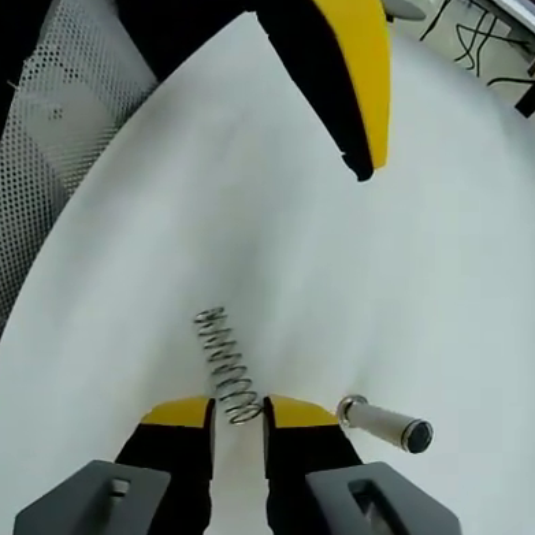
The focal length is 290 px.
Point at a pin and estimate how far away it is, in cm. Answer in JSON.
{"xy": [383, 427], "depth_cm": 8.2}
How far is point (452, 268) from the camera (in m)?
0.143
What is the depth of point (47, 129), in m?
0.145
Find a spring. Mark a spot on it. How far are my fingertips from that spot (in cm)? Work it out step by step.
Where the fingertips would meet: pixel (237, 405), depth: about 12.5 cm
Spring: pixel (226, 356), depth: about 13.1 cm
Ahead = object depth - fingertip depth = 13.1 - 12.5 = 0.6 cm
Right of the fingertips: about -0.5 cm
Down from the fingertips: about -2.3 cm
Total distance = sqrt(ahead^2 + right^2 + down^2) = sqrt(0.6^2 + (-0.5)^2 + (-2.3)^2) = 2.4 cm
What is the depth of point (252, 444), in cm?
11.9
